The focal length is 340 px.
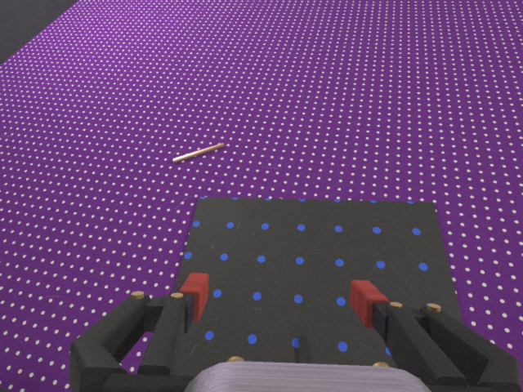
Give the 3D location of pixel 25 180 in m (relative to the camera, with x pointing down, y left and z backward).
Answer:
(-0.018, 0.283, -0.404)

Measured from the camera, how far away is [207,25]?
23.37 inches

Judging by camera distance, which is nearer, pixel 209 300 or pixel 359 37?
pixel 209 300

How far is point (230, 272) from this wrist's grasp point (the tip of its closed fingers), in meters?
0.142

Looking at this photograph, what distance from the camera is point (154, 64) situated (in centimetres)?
53.4

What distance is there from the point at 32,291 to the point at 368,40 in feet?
1.749

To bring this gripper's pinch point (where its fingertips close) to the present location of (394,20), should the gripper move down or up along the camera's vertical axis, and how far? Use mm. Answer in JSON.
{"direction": "up", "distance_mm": 325}

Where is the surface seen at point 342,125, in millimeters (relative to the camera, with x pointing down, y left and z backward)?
(-85, -97, -406)

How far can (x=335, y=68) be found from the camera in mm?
478

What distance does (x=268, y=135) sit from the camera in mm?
409

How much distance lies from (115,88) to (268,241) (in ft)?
1.171

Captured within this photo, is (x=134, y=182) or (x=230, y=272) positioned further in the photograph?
(x=134, y=182)

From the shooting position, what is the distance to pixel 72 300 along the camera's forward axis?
0.998 ft

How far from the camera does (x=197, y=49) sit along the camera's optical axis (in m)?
0.548

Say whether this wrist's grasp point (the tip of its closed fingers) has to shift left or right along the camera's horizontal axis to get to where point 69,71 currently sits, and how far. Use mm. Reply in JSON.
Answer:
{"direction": "left", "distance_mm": 319}

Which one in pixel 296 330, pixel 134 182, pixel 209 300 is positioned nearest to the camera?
pixel 296 330

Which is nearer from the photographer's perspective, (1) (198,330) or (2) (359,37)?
(1) (198,330)

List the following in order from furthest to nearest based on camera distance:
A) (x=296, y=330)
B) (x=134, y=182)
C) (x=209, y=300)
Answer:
(x=134, y=182), (x=209, y=300), (x=296, y=330)

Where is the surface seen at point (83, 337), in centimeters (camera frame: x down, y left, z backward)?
(4.1, 5.1, -9.8)

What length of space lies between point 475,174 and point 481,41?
0.260 meters

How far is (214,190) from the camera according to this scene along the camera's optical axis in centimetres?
36.5

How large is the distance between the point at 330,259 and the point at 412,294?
0.070 meters

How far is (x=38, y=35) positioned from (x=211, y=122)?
46.7 centimetres

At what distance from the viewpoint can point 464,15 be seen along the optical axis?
0.528 metres

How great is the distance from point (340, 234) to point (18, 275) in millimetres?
310

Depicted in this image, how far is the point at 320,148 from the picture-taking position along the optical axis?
0.386 m

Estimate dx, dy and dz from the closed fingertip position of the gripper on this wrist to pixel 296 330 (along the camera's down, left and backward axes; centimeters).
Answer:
(6.0, -1.9, -10.0)
